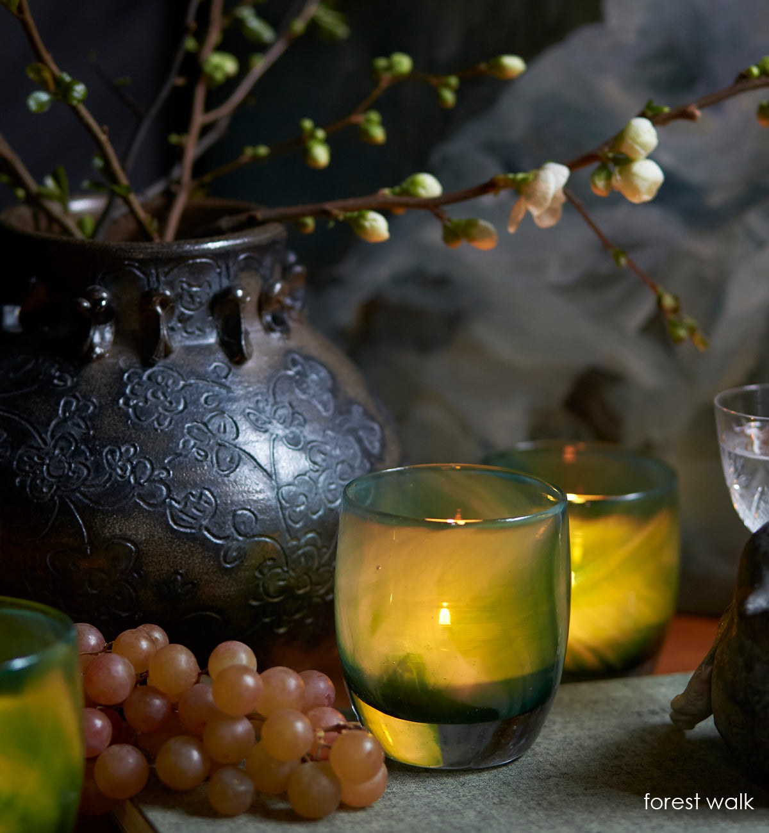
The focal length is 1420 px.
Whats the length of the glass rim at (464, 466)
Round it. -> Approx. 0.07m.
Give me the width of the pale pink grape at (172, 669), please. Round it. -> Approx. 0.02m.
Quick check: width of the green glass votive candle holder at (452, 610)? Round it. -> Approx. 0.07m.
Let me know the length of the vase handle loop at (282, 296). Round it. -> Approx. 0.03m.
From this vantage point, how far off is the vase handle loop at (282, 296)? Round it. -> Approx. 0.52m.
